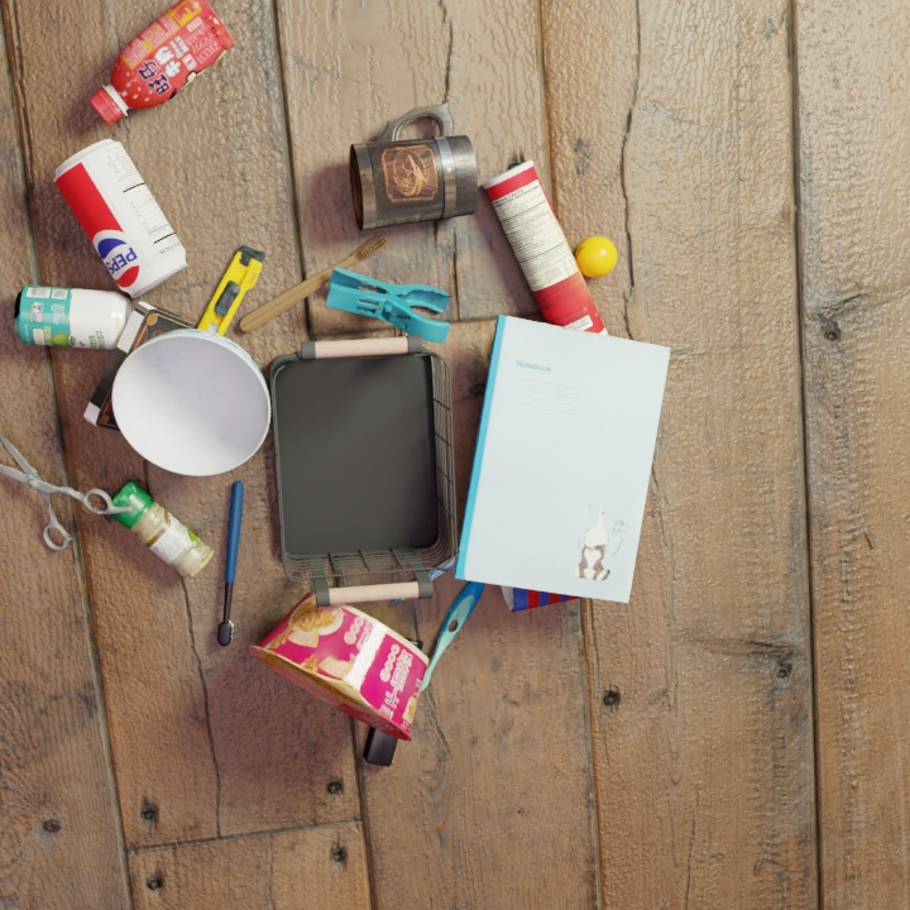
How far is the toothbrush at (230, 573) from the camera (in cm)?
115.8
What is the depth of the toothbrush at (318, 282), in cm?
112.2
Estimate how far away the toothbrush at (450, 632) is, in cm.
119.2
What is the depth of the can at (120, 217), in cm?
106.8
